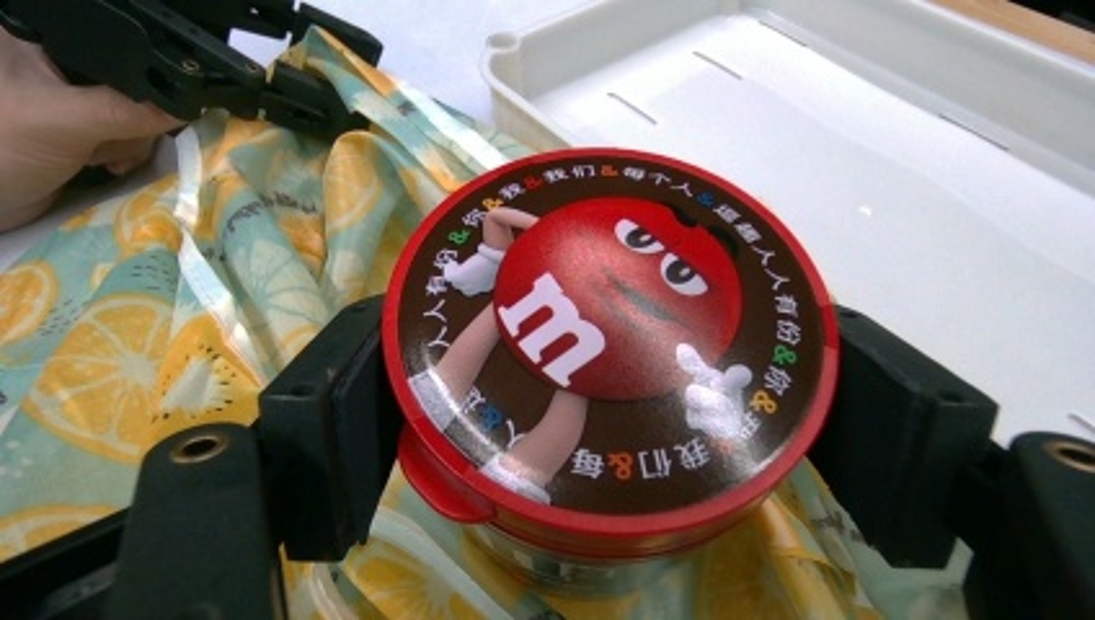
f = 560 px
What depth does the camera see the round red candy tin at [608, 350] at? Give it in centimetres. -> 8.0 cm
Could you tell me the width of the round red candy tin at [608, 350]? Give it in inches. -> 2.5 in
